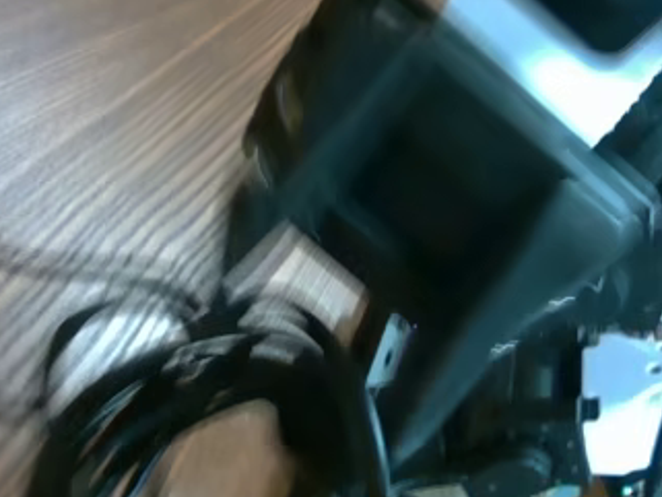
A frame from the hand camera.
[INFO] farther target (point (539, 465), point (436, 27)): Point (539, 465).
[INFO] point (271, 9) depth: 19 in.
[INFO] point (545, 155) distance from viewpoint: 6 in.
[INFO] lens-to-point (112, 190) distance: 13 in.
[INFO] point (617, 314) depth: 10 in.
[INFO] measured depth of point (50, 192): 12 in.
